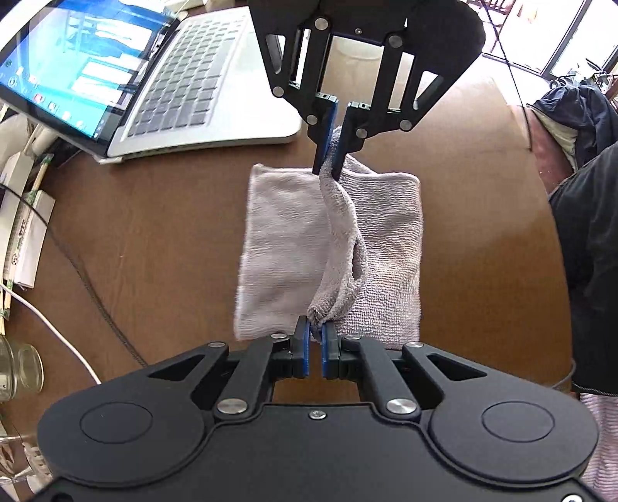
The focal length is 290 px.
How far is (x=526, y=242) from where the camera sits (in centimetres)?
20.5

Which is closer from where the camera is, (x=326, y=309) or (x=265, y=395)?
(x=265, y=395)

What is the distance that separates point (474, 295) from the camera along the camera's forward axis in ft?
0.650

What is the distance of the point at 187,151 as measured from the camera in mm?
251

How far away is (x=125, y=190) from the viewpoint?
0.245 m

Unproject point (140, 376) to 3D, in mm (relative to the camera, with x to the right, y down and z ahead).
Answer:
(-49, 34, 65)

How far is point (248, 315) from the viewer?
19.2 centimetres

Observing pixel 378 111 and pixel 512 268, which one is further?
pixel 512 268

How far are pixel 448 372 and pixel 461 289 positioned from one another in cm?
14.1

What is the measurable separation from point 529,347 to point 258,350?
222 millimetres

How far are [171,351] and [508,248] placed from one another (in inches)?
11.52

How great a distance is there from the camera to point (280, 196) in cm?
22.0

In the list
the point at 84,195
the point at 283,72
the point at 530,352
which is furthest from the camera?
the point at 84,195

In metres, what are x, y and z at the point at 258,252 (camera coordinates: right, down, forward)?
(-0.040, -0.003, 0.208)

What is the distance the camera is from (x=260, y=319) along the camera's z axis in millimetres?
191

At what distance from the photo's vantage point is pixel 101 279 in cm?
21.9

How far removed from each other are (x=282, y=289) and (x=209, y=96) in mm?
222

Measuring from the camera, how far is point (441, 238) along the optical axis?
0.210m

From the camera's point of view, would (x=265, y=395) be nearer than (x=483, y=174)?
Yes

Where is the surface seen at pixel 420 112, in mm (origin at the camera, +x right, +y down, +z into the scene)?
(53, -72, 124)

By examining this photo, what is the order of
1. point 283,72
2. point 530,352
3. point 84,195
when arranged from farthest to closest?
point 84,195
point 530,352
point 283,72

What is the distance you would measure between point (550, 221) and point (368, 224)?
7.69 inches

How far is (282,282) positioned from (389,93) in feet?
0.454
